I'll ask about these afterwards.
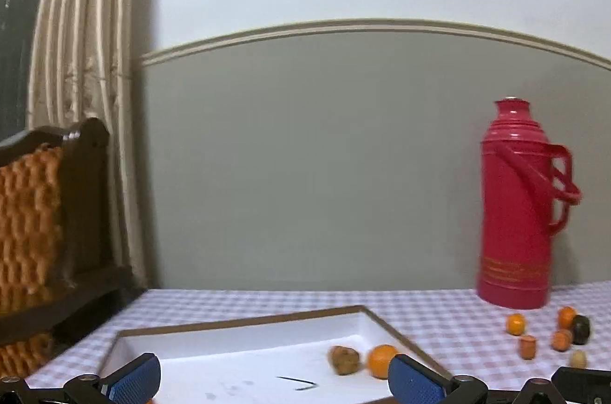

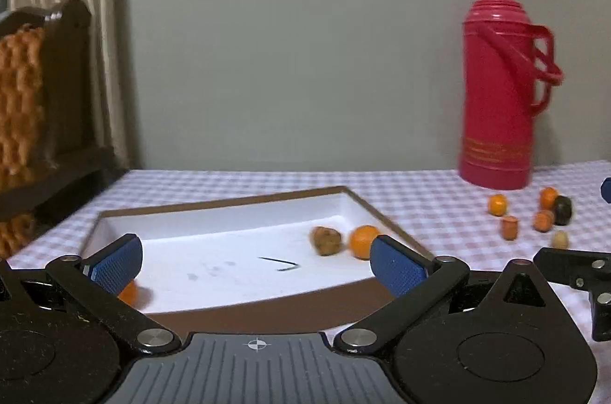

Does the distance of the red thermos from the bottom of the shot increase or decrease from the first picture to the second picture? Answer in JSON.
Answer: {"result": "increase"}
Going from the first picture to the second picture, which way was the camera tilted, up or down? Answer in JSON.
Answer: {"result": "down"}
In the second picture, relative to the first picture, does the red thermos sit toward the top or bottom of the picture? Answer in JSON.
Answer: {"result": "top"}
